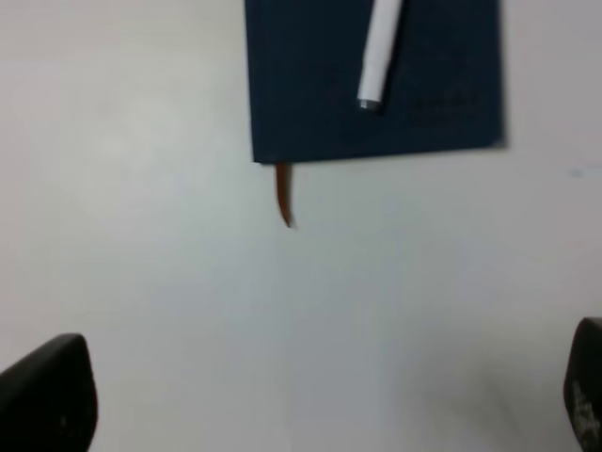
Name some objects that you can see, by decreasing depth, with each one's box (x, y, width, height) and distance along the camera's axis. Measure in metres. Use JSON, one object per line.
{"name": "dark blue notebook", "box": [246, 0, 257, 164], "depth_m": 0.355}
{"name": "white pen", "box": [357, 0, 46, 111], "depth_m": 0.345}

